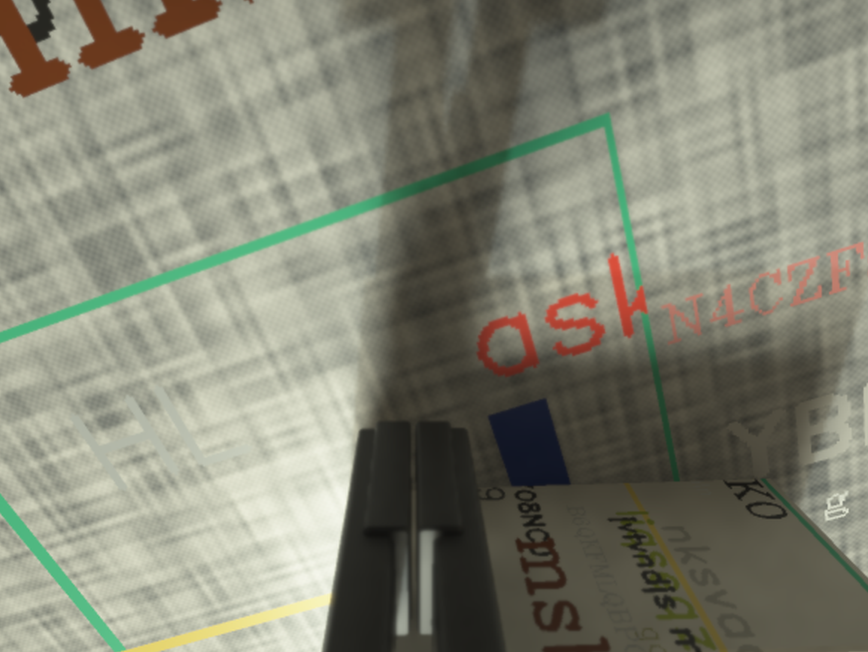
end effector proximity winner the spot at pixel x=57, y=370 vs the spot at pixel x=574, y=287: spot at pixel x=574, y=287
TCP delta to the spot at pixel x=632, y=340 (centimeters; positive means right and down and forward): [4.7, -1.8, 2.0]
